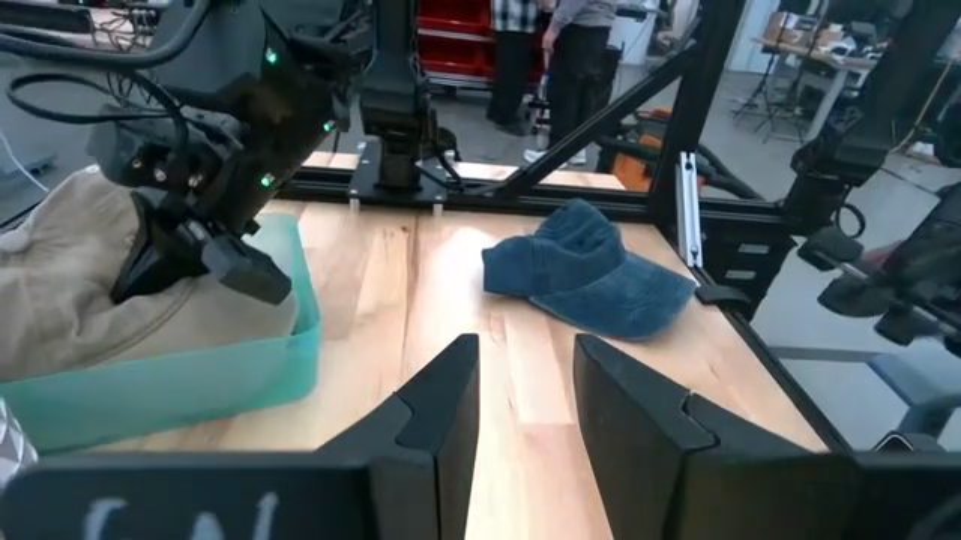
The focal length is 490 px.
**Question:** If columns are counted from the image's left edge, is the dark blue-grey cap seen at (568, 269)'s column number minus the tan hat's negative or positive?
**Answer:** Positive.

**Question:** Of the dark blue-grey cap seen at (568, 269) and the tan hat, is the dark blue-grey cap seen at (568, 269) the one that isn't nearer the camera?
**Answer:** Yes.

**Question:** If the dark blue-grey cap seen at (568, 269) is handed over to where the tan hat sits, which way does it travel in the image, right or left?
**Answer:** Left.

**Question:** If this picture were projected onto a screen, which side would the stitched brim be on for the audience in front: right or left?
**Answer:** Right.

